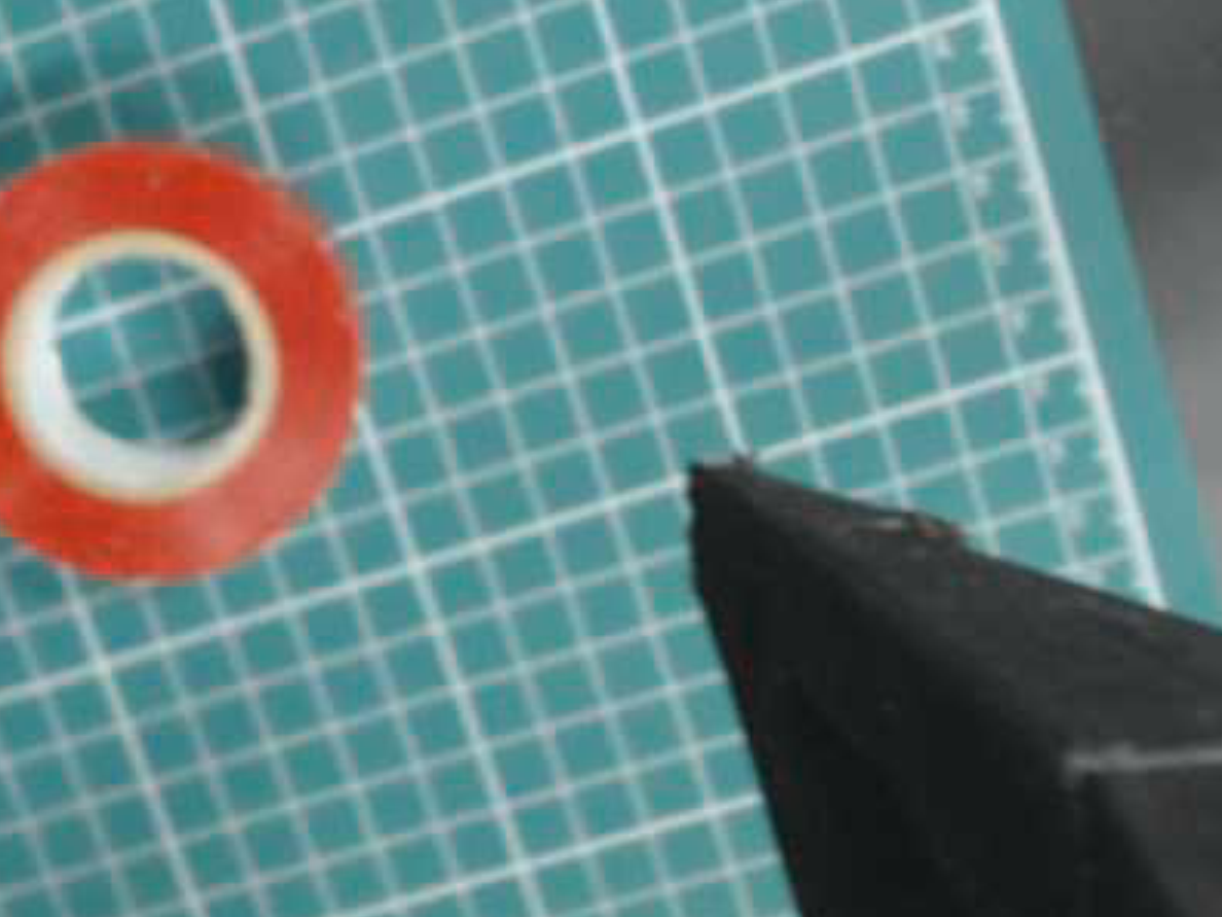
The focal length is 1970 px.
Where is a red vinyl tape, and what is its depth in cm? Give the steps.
Location: (115, 507)
Edges: (141, 146), (141, 575)
Apparent size = 575 - 146 = 429 px
True size ≈ 5.8 cm
Distance = focal length * true size / apparent size = 1970 * 5.8 / 429 = 26.6 cm
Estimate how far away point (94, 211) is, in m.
0.256
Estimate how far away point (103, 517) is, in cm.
26.6
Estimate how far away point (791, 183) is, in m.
0.268
